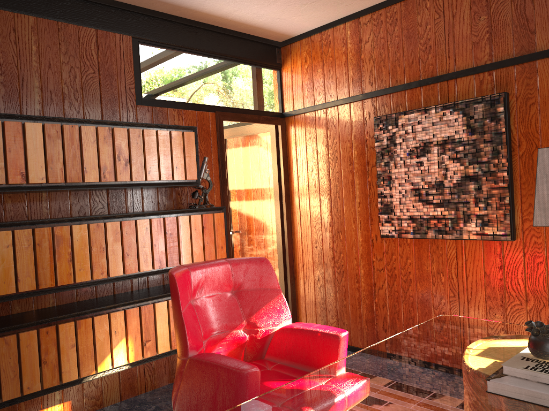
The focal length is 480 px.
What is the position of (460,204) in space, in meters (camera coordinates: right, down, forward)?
(1.16, -0.01, 2.98)

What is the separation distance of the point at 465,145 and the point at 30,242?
2.54 metres

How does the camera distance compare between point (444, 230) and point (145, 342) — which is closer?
point (145, 342)

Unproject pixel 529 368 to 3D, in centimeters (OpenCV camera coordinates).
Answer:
(75, 48, 139)

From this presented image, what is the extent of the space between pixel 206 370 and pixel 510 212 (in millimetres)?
1993

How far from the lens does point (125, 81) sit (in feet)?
10.2

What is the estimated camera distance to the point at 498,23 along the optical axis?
2.81 meters

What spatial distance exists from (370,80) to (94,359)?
260 centimetres

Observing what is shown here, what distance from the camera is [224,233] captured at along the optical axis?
3249mm

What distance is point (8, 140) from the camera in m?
2.35

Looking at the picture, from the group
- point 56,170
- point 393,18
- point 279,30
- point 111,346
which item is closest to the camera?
point 56,170

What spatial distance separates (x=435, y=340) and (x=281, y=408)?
2.69 feet

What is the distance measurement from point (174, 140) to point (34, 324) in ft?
4.30

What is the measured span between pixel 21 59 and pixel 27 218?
0.90 metres

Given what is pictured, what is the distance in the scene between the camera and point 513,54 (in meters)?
2.76

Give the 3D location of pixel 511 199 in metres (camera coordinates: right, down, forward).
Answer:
(1.38, -0.04, 2.77)

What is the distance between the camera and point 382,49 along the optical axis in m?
3.39

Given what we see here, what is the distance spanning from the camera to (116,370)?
272 cm

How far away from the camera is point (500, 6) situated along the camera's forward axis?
280cm

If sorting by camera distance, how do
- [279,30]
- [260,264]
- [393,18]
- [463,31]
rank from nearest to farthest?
[260,264] < [463,31] < [393,18] < [279,30]

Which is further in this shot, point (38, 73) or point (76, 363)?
point (38, 73)

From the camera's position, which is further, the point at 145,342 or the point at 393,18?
the point at 393,18

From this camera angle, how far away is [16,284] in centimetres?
238
